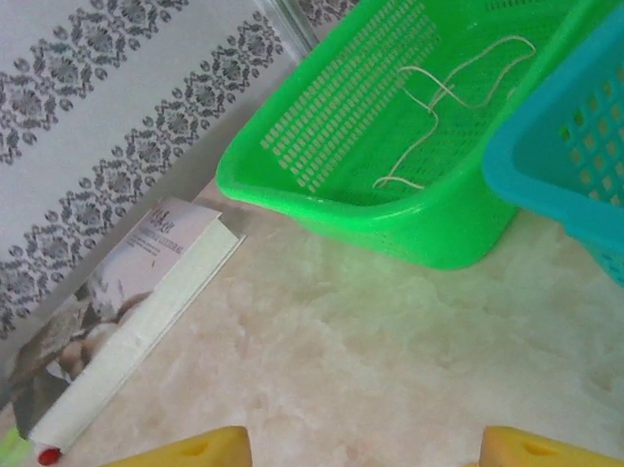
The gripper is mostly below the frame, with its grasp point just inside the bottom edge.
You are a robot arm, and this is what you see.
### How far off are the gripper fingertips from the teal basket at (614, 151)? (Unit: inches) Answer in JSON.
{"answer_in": 8.3}

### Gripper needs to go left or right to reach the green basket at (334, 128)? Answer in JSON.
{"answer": "left"}

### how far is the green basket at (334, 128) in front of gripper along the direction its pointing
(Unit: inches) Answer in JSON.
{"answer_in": 15.5}

